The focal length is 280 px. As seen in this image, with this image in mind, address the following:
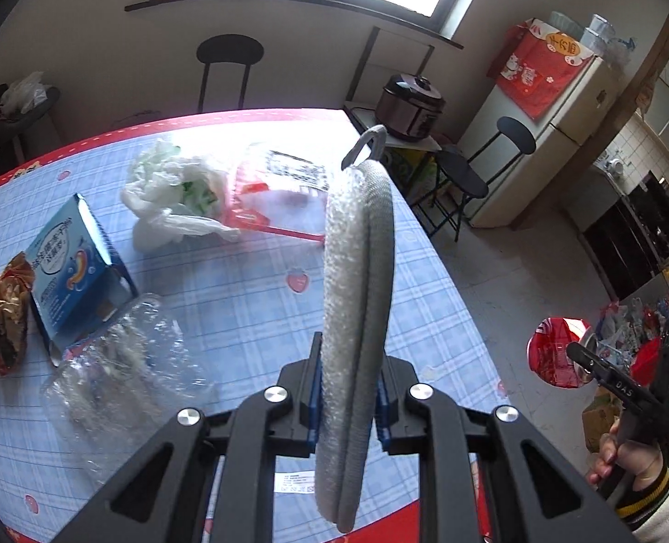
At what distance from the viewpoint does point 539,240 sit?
191.1 cm

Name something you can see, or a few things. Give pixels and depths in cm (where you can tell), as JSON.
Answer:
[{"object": "blue box", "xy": [70, 269]}, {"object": "clear red-edged tray", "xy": [281, 191]}, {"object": "blue checked table", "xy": [245, 297], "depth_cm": 28.4}, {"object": "white plastic bag", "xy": [176, 196], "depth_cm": 24.6}]

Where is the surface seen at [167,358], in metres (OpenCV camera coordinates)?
(-0.137, 0.071, 0.194)

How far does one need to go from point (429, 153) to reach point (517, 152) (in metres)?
0.52

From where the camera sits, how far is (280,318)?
283 millimetres

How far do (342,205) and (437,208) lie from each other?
1728 mm

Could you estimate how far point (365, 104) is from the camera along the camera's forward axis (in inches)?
50.60

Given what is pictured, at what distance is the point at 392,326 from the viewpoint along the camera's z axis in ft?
1.02

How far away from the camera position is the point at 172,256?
0.930 ft

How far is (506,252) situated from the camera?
5.445 ft

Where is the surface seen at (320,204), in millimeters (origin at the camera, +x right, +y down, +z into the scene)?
(-20, -91, 379)

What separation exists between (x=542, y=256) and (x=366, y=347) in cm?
240.1

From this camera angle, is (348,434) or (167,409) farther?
(167,409)

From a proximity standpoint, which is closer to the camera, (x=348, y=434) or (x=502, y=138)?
(x=348, y=434)

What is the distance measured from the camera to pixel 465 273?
1.43 meters

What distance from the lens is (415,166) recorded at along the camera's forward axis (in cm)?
146.4

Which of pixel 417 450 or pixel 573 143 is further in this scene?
pixel 573 143

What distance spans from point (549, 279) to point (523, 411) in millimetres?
1118
